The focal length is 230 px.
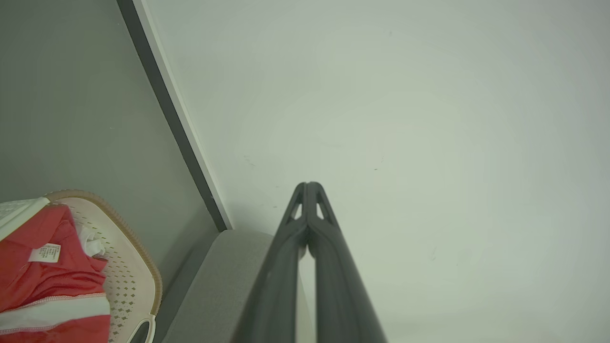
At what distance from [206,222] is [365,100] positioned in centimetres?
69.6

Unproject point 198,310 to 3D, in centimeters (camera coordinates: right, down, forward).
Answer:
(-26.5, 31.7, 56.2)

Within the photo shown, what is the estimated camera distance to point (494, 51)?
0.481 meters

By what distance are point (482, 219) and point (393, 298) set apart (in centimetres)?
47.7

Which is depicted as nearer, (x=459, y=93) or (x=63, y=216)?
(x=63, y=216)

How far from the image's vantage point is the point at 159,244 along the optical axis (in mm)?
658

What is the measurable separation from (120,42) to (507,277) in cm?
133.7

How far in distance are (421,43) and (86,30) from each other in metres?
0.696

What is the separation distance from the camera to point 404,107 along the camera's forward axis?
0.575 m

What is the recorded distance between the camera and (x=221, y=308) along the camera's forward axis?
570mm

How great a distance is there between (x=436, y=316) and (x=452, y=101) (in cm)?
89.2

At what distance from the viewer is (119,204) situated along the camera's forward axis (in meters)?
0.533

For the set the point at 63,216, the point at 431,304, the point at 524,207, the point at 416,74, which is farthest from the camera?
the point at 431,304

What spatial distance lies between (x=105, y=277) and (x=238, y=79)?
52.3cm

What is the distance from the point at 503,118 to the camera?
1.790 ft

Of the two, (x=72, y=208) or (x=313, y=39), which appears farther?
(x=313, y=39)

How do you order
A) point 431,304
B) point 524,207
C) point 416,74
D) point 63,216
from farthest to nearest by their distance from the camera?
point 431,304
point 524,207
point 416,74
point 63,216

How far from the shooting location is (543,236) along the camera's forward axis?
686mm

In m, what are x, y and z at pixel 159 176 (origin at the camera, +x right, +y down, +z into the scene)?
(-0.420, -0.015, 0.659)

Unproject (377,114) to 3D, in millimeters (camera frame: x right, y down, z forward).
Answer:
(181, -172, 596)

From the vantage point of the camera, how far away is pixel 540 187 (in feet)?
2.017

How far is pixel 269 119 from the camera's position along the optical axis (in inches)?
25.66
